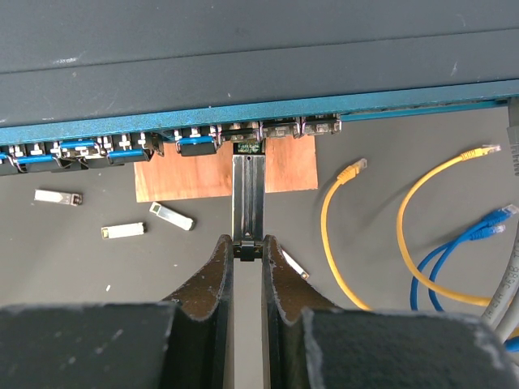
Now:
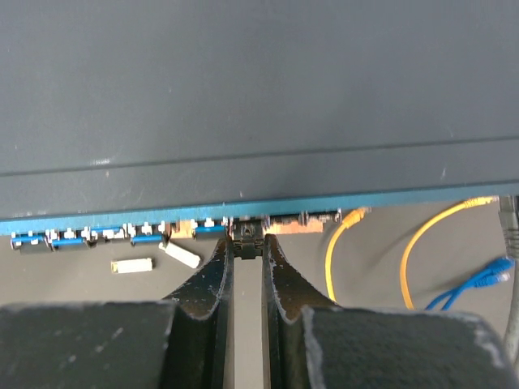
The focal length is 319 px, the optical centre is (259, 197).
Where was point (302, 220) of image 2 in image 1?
[297, 131]
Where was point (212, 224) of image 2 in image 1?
[198, 135]
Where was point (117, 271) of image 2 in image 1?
[108, 237]
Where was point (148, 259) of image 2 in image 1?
[140, 224]
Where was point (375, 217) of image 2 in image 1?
[370, 172]
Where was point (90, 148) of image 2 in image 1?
[52, 45]
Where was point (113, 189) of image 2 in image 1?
[83, 91]
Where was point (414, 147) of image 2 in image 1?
[422, 38]
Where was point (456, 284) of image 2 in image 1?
[451, 238]
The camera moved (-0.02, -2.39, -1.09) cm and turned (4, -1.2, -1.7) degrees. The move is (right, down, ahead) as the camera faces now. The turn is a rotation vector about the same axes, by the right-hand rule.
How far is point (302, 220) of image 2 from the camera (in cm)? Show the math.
Same point in image 1: (297, 131)
Lens distortion: small
With the camera's turn undone = (297, 131) rotated by (-4, 1.2, 1.7) degrees = (305, 155)
Disparity in y = 155 - 220 = -65 px
Pixels from centre = 155 - 197 = -42 px
Depth = (focal length · move down - pixels from centre · move ahead) / disparity = (319 · (-2.39) - (-42) · (-1.09)) / (-65) = (-762.41 - 45.78) / (-65) = -808.19 / (-65) = 12.4 cm
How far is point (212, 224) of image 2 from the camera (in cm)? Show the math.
Same point in image 1: (198, 135)
Lens distortion: small
With the camera's turn undone = (198, 135) rotated by (-4, 1.2, 1.7) degrees = (207, 156)
Disparity in y = 156 - 224 = -68 px
Pixels from centre = 156 - 197 = -41 px
Depth = (focal length · move down - pixels from centre · move ahead) / disparity = (319 · (-2.39) - (-41) · (-1.09)) / (-68) = (-762.41 - 44.69) / (-68) = -807.1 / (-68) = 11.9 cm
